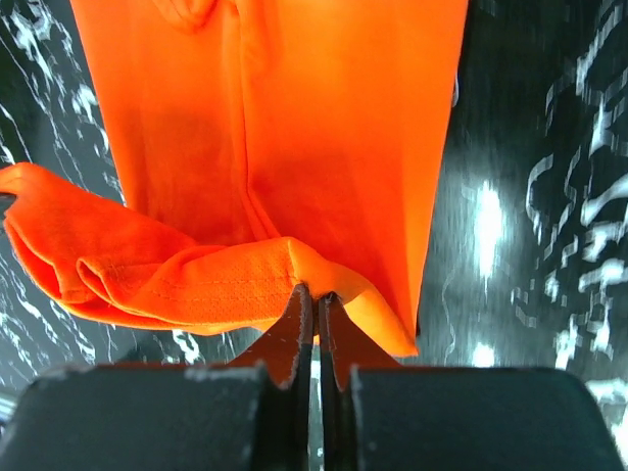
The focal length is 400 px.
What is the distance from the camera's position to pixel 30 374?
53.9 cm

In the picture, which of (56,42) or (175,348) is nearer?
(56,42)

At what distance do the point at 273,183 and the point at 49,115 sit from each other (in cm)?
18.8

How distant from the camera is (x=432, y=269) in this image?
0.738ft

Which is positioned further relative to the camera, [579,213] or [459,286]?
[459,286]

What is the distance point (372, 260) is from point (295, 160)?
2.63 inches

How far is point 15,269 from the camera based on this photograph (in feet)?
1.356

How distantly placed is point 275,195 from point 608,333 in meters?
0.190

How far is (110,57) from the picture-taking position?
0.755 feet

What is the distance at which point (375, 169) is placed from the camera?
19.7 centimetres

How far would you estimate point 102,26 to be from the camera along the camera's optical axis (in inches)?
8.77

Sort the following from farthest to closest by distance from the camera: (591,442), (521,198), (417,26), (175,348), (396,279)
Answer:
(175,348) > (396,279) > (521,198) > (417,26) > (591,442)

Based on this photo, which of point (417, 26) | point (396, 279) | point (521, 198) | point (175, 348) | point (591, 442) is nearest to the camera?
point (591, 442)

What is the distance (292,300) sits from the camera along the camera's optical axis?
0.122 meters

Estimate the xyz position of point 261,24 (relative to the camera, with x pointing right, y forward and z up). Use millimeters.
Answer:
(-24, 185, 98)

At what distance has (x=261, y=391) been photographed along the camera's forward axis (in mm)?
37

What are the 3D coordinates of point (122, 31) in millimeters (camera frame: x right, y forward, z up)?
(-105, 221, 112)

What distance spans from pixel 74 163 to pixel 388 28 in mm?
252

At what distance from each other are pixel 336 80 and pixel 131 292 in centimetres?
13.0

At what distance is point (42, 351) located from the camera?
487mm

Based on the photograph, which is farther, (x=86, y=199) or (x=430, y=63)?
(x=86, y=199)

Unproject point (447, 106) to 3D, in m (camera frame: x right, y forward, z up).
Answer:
(0.059, 0.174, 0.056)

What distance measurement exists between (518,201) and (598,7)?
81 millimetres
